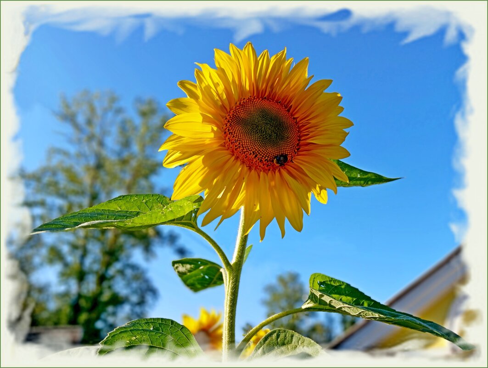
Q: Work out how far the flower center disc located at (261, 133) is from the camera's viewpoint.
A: 72.0 cm
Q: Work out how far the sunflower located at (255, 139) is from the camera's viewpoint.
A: 71.1 cm
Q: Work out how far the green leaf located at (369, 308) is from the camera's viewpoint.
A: 60.1 cm
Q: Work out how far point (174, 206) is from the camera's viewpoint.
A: 61.9 cm
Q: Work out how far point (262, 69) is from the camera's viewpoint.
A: 71.0 cm
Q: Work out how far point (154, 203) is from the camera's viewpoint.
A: 62.3 cm
